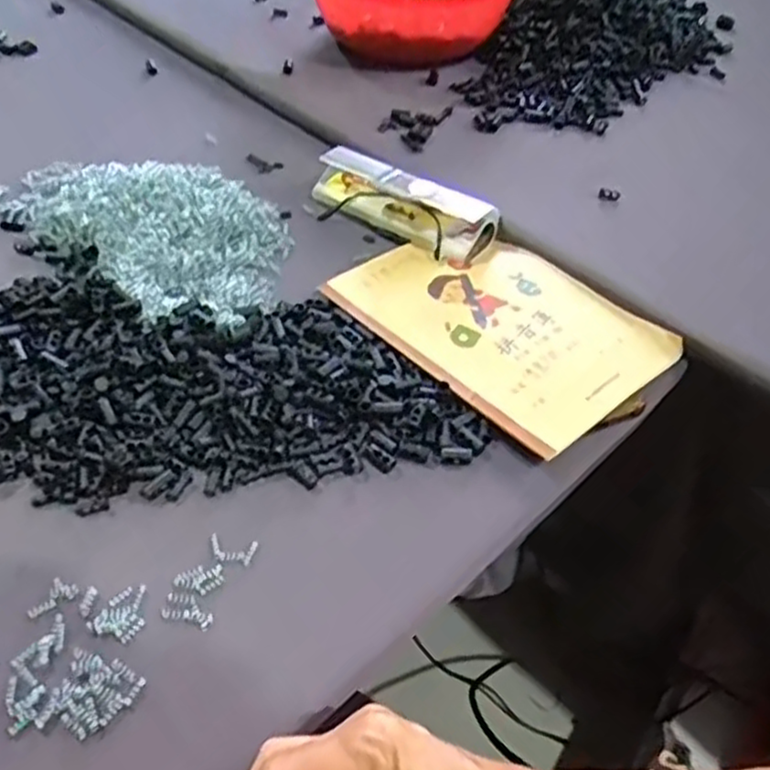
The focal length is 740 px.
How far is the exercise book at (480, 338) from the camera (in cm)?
50.4
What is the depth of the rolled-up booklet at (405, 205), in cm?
57.3
